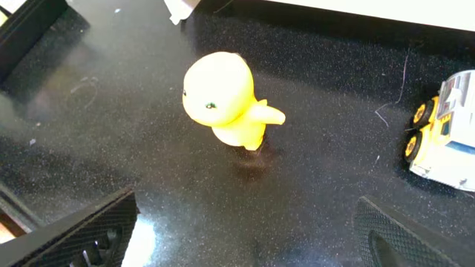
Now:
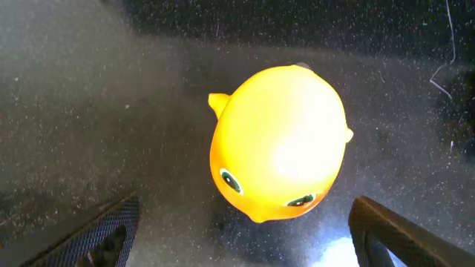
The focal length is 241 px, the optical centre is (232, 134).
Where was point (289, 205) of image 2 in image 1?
[205, 106]
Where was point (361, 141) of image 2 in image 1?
[309, 140]
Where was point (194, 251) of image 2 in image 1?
[175, 181]
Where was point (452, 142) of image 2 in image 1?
[378, 156]
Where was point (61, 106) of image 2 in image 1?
[135, 81]
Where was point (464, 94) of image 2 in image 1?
[399, 126]
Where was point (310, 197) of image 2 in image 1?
[214, 104]
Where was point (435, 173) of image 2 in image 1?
[358, 175]
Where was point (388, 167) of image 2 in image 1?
[323, 161]
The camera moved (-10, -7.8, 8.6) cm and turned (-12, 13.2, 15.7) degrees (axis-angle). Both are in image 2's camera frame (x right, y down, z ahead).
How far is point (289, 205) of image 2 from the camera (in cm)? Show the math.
Same point in image 1: (205, 106)
Lens distortion: small
Without the rotation = (205, 106) rotated by (12, -13.2, -15.7) degrees = (129, 67)
Disparity in x = 129 - 289 = -160 px
Pixels from centre = 129 - 232 = -103 px
Depth = (focal length * move right - pixels from centre * move ahead) / disparity = (241 * (-10) - (-103) * 8.6) / (-160) = (-2410 - (-885.8)) / (-160) = -1524.2 / (-160) = 9.5 cm
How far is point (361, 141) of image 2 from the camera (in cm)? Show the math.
Same point in image 1: (309, 140)
Lens distortion: small
Without the rotation = (309, 140) rotated by (12, -13.2, -15.7) degrees = (245, 77)
Disparity in x = 245 - 361 = -116 px
Pixels from centre = 245 - 232 = 13 px
Depth = (focal length * move right - pixels from centre * move ahead) / disparity = (241 * (-10) - 13 * 8.6) / (-116) = (-2410 - 111.8) / (-116) = -2521.8 / (-116) = 21.7 cm
